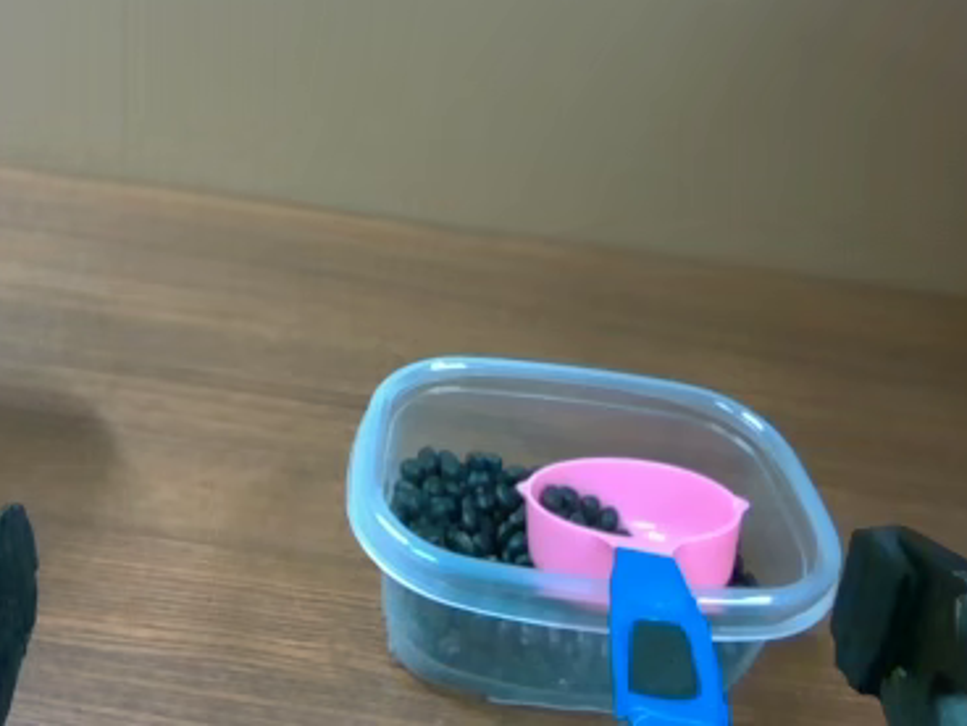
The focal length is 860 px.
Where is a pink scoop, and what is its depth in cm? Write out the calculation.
Position in the image: (679, 511)
Opposite edges: (527, 511), (739, 528)
Span in pixels = sqrt((739 - 527)**2 + (528 - 511)**2) = 213 px
Physical span ~ 7.0 cm
Distance from the camera = focal length * physical span / span in pixels = 860 * 7.0 / 213 = 28.3 cm
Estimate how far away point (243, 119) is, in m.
0.610
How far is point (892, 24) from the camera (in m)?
0.577
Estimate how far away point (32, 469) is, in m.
0.353
